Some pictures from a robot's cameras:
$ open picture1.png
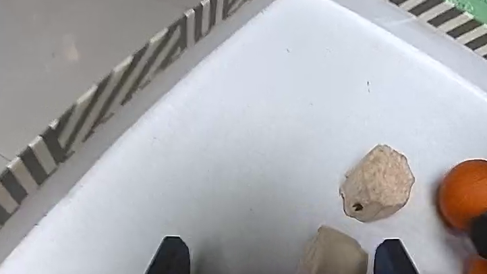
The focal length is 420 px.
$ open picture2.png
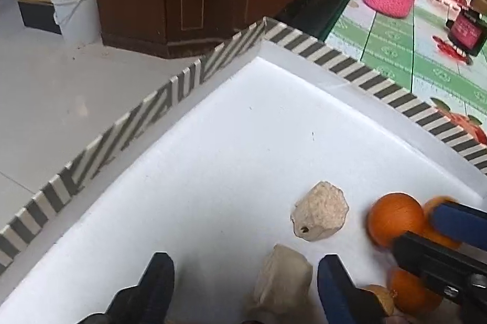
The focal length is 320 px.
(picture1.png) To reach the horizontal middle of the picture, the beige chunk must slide left.
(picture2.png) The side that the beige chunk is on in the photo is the right.
